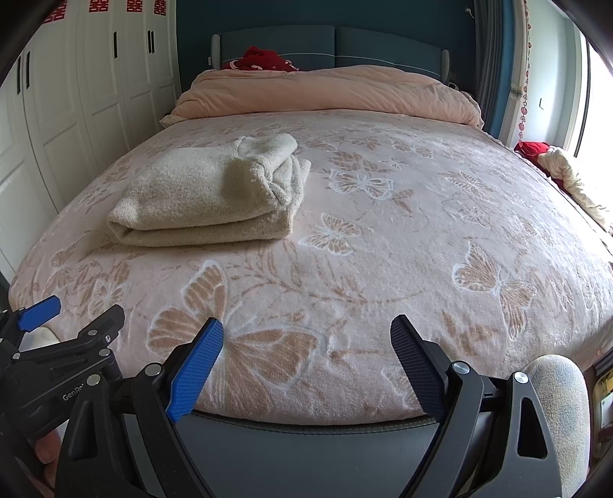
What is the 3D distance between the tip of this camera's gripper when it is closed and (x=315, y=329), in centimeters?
7.6

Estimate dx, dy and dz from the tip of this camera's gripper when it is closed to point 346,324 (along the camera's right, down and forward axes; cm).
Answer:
(3.2, 2.4, 7.4)

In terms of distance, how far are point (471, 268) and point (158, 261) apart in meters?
0.386

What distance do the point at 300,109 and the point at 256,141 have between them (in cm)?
71.5

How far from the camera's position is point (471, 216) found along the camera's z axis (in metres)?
0.330

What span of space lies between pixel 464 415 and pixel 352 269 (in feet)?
0.657

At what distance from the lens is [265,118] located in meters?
0.844

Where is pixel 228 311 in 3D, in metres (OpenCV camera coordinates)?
(-0.075, 0.052, 0.209)

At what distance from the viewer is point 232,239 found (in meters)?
0.261

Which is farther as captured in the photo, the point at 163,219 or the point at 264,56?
the point at 264,56

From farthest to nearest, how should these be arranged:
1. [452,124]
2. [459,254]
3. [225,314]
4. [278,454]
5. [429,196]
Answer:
[452,124] > [429,196] > [459,254] > [225,314] > [278,454]

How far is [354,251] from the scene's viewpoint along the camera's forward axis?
10.53 inches

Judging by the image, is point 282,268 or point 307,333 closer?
point 307,333

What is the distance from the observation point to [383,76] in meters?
1.052

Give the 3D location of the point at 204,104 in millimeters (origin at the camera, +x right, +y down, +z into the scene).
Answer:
(-495, -716, 871)

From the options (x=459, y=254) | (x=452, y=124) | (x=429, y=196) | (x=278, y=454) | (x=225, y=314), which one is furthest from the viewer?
(x=452, y=124)

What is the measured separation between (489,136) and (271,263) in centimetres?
151.9

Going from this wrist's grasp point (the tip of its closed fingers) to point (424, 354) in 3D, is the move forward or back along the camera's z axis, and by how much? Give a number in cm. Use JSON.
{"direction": "back", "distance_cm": 4.8}

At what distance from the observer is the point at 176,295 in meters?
0.216

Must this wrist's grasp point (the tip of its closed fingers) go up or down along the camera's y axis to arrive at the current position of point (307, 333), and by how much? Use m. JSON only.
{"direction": "down", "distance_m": 0.030}

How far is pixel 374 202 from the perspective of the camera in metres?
0.345

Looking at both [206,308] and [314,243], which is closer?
[206,308]

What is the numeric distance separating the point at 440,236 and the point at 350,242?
13.3 centimetres

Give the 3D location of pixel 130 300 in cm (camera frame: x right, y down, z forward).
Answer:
(-20.0, 5.0, 20.9)

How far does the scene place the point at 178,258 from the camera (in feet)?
0.835

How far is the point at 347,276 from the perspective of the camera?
0.786 feet

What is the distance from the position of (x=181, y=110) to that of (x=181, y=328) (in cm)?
115.9
